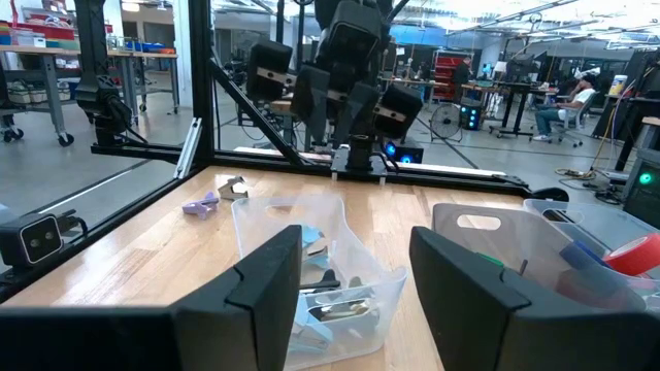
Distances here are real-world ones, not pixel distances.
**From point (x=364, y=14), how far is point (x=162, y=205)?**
Roughly 1.4 ft.

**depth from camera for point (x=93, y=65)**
Roughly 2.4 ft.

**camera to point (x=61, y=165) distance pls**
Roughly 9.5 ft.

